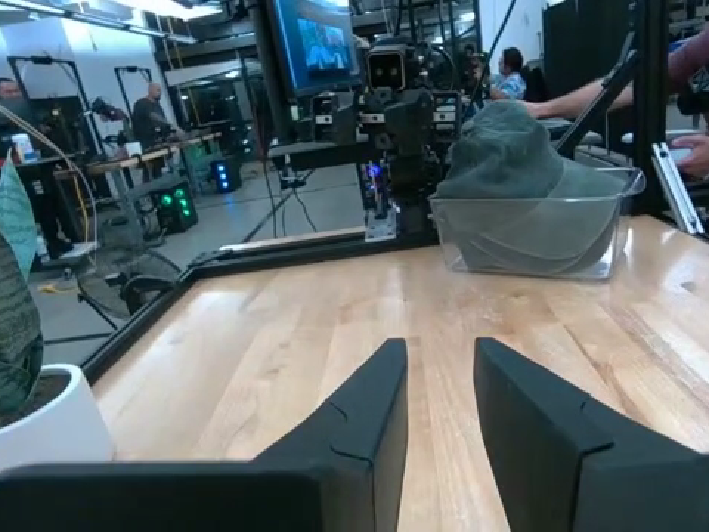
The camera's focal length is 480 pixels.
From where the camera is, is the spot at (177, 108) the more distant one compared to the spot at (507, 278)? Format: JSON -> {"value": true}
is the spot at (340, 309) behind the spot at (222, 265) depth-wise
Format: JSON -> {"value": false}
distance from the spot at (222, 265) to the spot at (514, 197), in centimeters? Format: JSON -> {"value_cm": 48.1}
What's the depth of the spot at (514, 197) in this frame, in centimeters? Format: JSON -> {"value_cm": 54.2}
Depth to the spot at (183, 455), please. Use centimeters. Format: JSON -> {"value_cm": 38.1}
